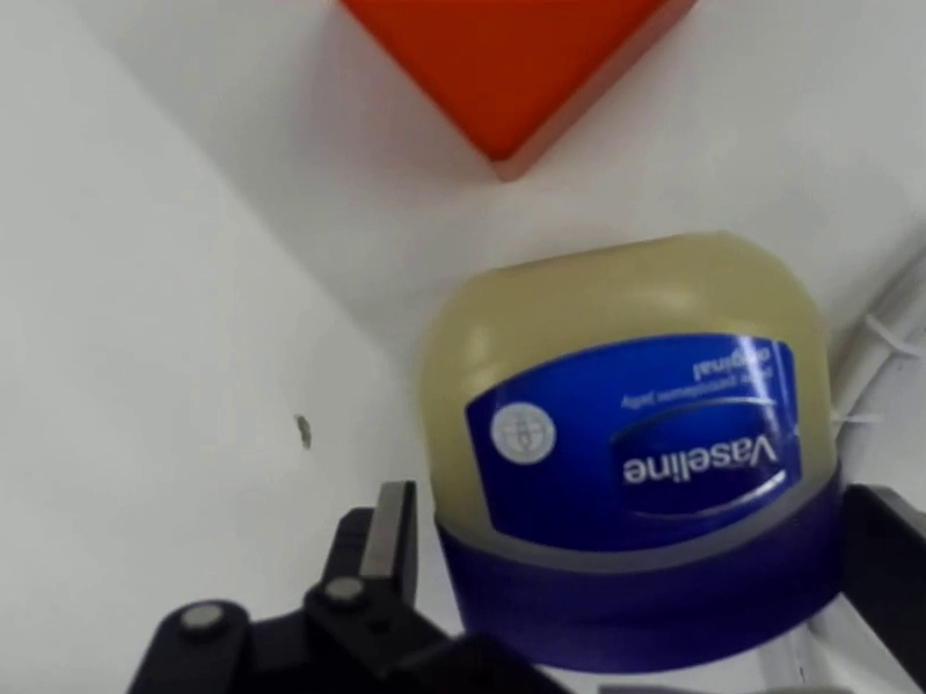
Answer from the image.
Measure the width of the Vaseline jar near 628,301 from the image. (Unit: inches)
2.8 in wide.

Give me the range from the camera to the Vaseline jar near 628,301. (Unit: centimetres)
12.6 cm from the camera.

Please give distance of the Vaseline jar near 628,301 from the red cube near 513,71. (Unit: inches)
Around 1.5 in.

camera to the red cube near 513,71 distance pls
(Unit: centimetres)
It's 10.6 cm away.

